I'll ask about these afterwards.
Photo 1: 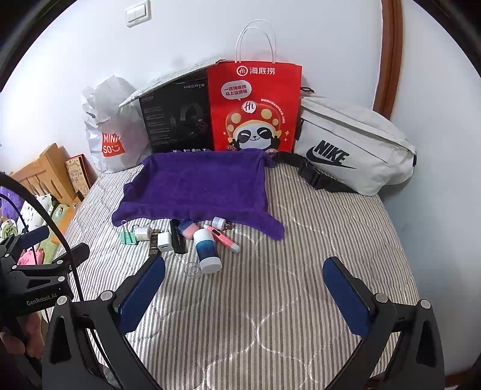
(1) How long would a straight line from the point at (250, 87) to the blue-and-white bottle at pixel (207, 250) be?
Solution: 383 mm
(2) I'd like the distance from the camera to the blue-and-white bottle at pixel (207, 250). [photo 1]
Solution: 296 mm
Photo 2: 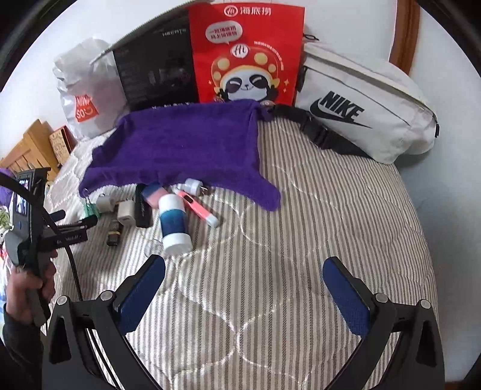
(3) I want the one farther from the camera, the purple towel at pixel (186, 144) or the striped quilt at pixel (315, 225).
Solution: the purple towel
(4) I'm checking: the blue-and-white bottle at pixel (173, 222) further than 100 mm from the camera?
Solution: yep
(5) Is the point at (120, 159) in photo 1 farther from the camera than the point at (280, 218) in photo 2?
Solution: yep
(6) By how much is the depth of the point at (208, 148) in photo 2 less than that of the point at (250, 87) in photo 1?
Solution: 66 mm
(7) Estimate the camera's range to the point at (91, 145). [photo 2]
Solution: 377 mm
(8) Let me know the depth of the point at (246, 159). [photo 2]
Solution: 264 mm
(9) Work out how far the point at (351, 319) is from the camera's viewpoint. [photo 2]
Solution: 66 mm
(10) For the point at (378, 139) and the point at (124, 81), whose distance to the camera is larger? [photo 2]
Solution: the point at (124, 81)
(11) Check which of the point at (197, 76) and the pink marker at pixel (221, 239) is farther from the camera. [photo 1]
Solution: the point at (197, 76)
